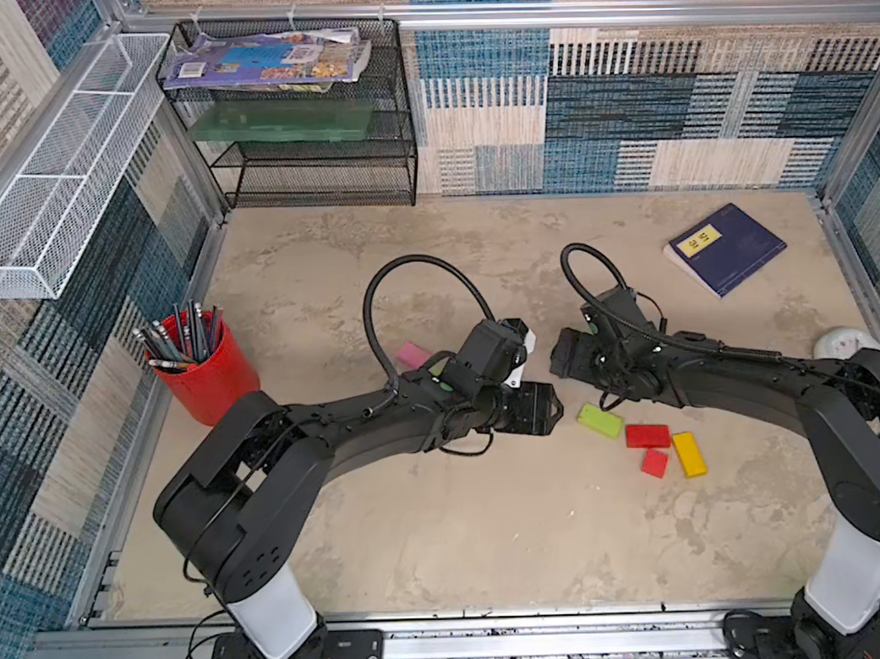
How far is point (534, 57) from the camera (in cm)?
104.9
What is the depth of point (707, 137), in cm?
118.8
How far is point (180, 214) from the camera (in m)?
1.151
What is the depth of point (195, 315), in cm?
88.2
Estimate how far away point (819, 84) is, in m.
1.091
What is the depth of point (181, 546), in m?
0.470
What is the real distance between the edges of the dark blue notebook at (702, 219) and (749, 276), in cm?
13.2
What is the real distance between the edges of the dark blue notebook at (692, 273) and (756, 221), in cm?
17.3
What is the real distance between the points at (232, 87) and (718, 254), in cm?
82.0
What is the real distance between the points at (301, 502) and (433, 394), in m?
0.233
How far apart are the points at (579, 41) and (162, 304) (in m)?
0.810
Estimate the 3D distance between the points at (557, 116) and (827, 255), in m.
0.544
